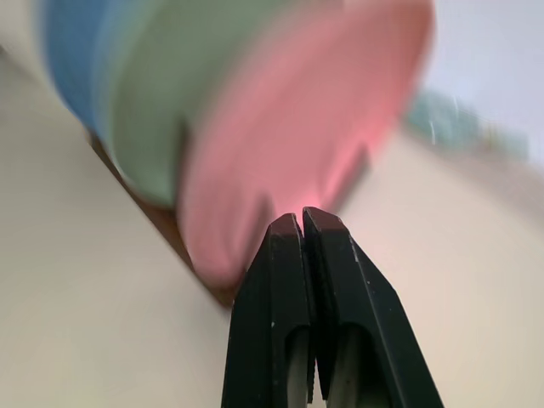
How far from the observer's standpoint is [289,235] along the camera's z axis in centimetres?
7.5

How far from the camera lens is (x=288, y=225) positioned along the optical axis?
0.263ft

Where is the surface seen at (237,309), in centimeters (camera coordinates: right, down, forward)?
(-0.6, 2.0, 6.2)

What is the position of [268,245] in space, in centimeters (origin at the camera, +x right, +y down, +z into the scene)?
(0.0, 0.9, 7.4)

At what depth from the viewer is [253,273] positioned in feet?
0.227

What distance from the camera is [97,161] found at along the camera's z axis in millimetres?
281

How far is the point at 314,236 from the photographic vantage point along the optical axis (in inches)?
2.99

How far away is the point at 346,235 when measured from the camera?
0.240 ft

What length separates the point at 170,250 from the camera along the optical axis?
0.240m

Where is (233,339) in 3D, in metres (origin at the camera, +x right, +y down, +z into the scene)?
(-0.006, 0.024, 0.058)

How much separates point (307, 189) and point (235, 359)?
15.0cm

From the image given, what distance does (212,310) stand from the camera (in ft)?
0.706

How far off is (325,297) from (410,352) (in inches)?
0.66

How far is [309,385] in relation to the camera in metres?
0.065

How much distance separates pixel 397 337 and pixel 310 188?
15.0cm
